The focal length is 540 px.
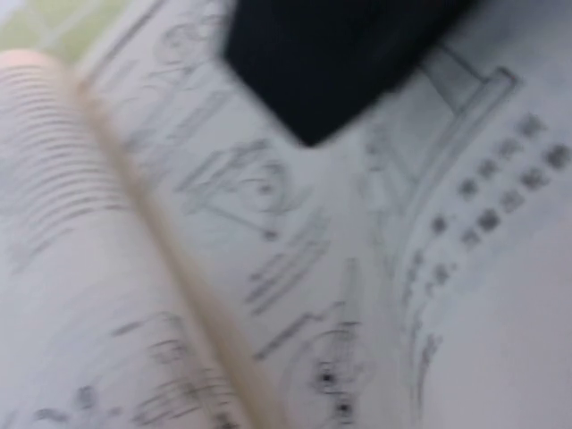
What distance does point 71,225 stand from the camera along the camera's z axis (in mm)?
224

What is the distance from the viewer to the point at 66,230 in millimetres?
225

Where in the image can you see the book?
(267,269)

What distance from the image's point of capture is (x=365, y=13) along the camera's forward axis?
0.097m

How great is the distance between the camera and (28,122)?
0.261m
